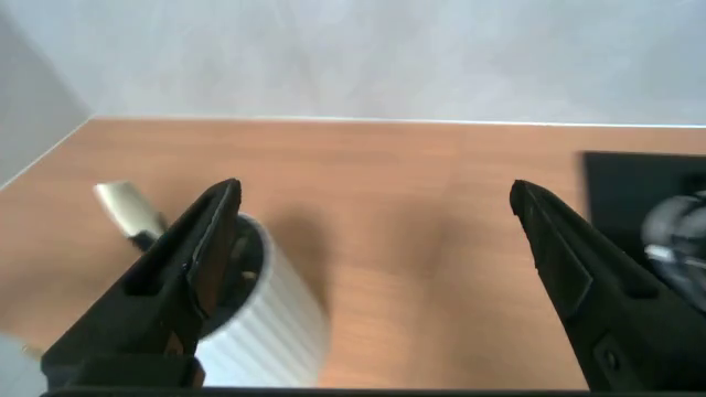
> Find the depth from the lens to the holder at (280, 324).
34.7 centimeters.
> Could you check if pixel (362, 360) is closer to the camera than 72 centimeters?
Yes.
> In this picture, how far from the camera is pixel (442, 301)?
50.0 centimeters.
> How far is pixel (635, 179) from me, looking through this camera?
58.0 centimeters.
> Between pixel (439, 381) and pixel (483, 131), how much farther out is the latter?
29.7 centimeters.
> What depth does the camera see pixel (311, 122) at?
86.0 centimeters.
